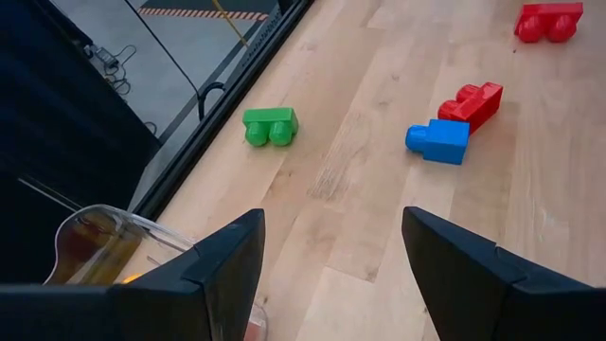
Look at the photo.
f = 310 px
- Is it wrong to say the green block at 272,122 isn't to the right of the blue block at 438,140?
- No.
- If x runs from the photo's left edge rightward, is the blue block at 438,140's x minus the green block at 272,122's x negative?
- No.
